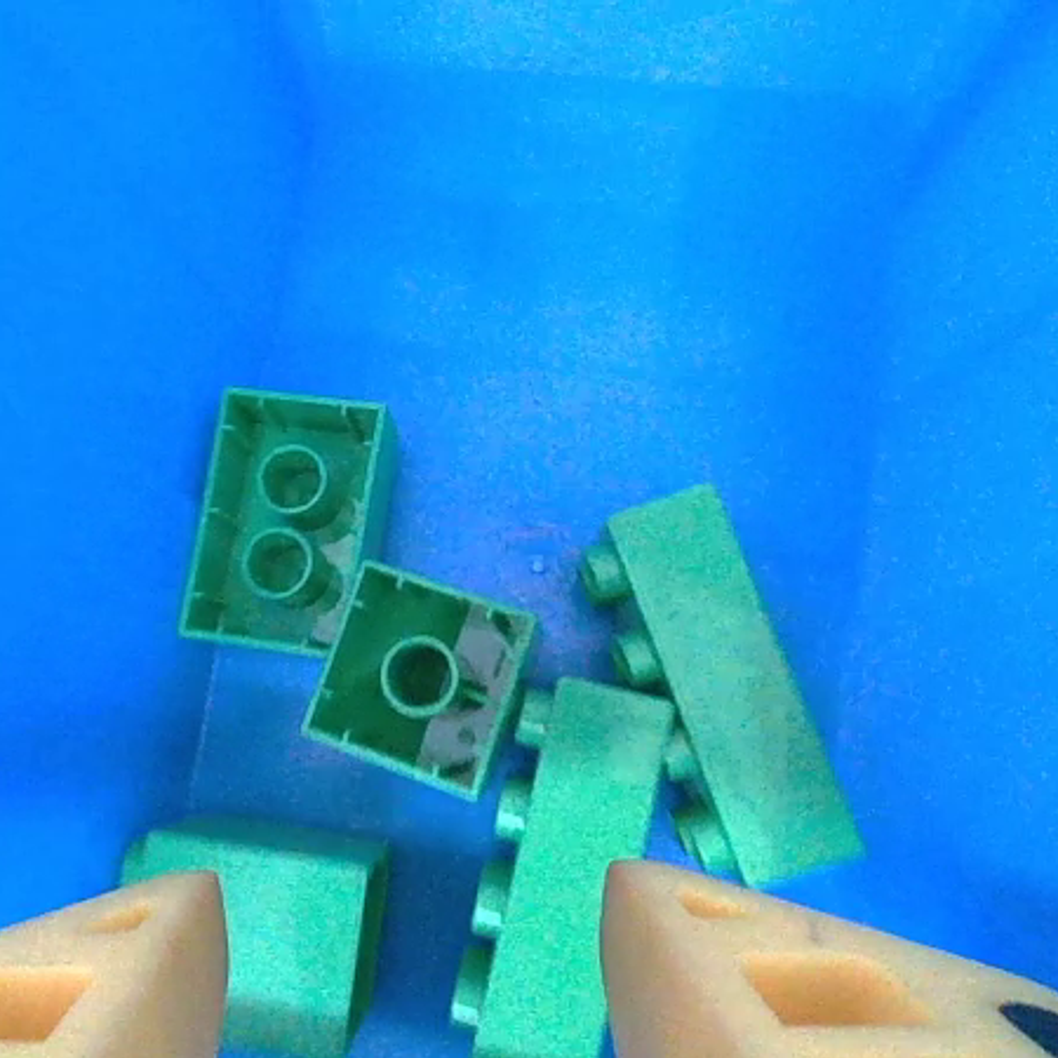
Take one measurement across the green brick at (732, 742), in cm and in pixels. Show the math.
Actual size ~ 6.3 cm
Edge pixels: (638, 508), (787, 879)
Size in pixels = sqrt((787 - 638)**2 + (879 - 508)**2) = 400 px
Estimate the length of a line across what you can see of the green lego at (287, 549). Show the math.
Actual size ~ 4.8 cm
Edge pixels: (269, 646), (315, 399)
Size in pixels = sqrt((315 - 269)**2 + (646 - 399)**2) = 251 px
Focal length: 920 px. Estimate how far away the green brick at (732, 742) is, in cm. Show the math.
Distance = focal length * actual size / size in pixels = 920 * 6.3 / 400 = 14.5 cm
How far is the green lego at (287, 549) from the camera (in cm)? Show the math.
Distance = focal length * actual size / size in pixels = 920 * 4.8 / 251 = 17.6 cm
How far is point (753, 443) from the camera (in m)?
0.18
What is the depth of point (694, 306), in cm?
19.0
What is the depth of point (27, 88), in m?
0.10
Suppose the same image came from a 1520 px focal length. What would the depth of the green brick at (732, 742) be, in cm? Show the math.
Distance = focal length * actual size / size in pixels = 1520 * 6.3 / 400 = 23.9 cm
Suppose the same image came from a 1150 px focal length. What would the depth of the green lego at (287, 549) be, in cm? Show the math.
Distance = focal length * actual size / size in pixels = 1150 * 4.8 / 251 = 22.0 cm
